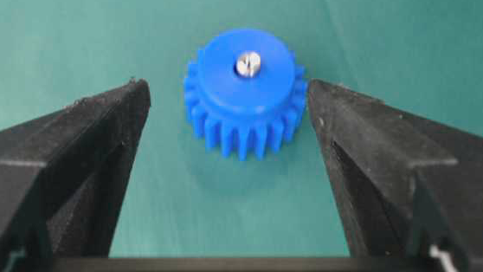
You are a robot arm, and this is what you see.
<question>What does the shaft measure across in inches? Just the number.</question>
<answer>0.5</answer>
